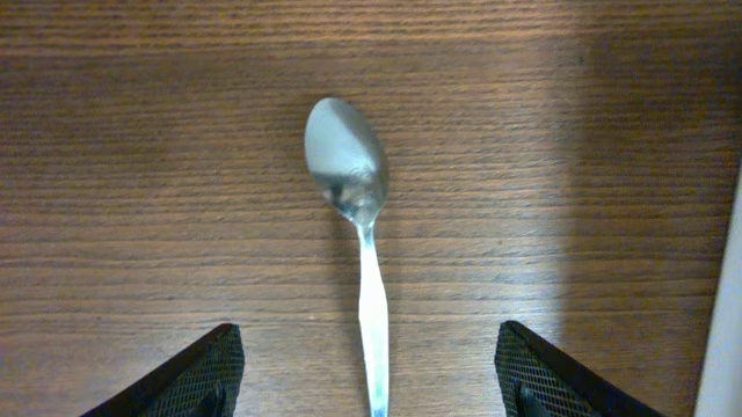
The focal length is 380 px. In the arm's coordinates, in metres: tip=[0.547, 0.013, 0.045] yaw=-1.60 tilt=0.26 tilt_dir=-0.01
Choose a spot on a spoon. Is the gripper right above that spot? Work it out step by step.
Spoon: pixel (346, 160)
Going straight down, the gripper lands at: (370, 276)
Gap right in the image ≈ -0.008 m
Gap up in the image ≈ 0.043 m
Image right, in the arm's axes = (cos(yaw), sin(yaw)) = (cos(-1.60), sin(-1.60)) = (-0.029, -1.000)
Image up, in the arm's axes = (-sin(yaw), cos(yaw)) = (1.000, -0.029)
Move = gap right · image right + gap up · image up = -0.008 · (-0.029, -1.000) + 0.043 · (1.000, -0.029) = (0.043, 0.007) m
Target = tip + move = (0.547, 0.013) + (0.043, 0.007) = (0.590, 0.020) m
Length of the move = √(0.043² + 0.007²) = 0.044 m
Lined up (within 0.02 m)? 0.044 ≥ 0.02, so no
